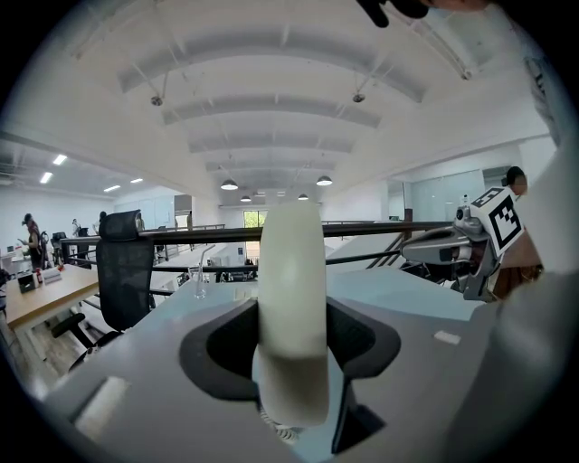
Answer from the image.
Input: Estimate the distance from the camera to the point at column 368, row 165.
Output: 3.83 m, roughly.
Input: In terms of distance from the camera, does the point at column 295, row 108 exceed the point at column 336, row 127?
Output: No
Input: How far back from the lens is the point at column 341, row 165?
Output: Somewhere near 5.17 m.
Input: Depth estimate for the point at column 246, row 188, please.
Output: The camera is 6.61 m from the point at column 246, row 188.
